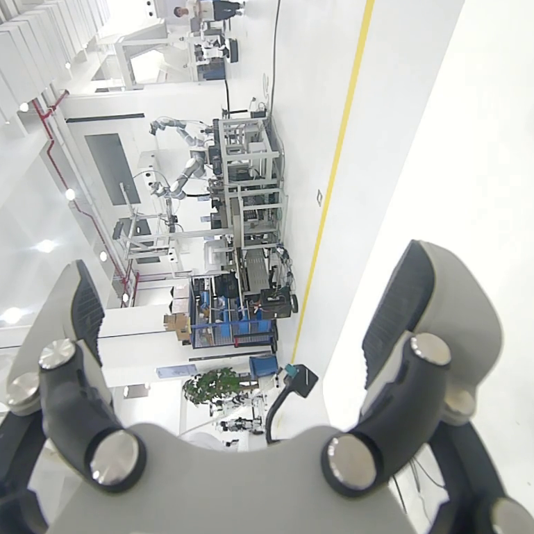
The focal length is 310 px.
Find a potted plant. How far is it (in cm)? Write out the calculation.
Pixel: (220, 382)
Endpoints: (184, 395), (239, 376)
Span in pixels = sqrt((239 - 184)^2 + (395 - 376)^2) = 58 px
Actual span ≈ 110.9 cm
Distance from the camera = focal length * actual span / span in pixels = 310 * 110.9 / 58 = 592.7 cm
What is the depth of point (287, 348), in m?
4.926
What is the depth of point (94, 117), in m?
6.009
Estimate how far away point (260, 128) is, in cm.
452.7
